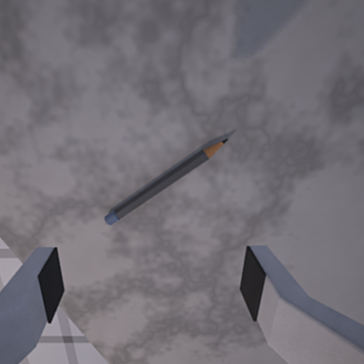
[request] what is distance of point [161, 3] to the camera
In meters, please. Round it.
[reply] 0.13 m
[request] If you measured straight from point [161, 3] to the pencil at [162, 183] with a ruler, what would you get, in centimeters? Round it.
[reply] 9 cm
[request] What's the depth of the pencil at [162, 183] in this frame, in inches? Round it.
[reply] 6 in
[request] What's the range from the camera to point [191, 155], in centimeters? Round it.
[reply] 16 cm
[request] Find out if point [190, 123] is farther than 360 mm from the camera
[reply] Nope
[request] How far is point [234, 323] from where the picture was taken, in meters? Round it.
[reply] 0.21 m
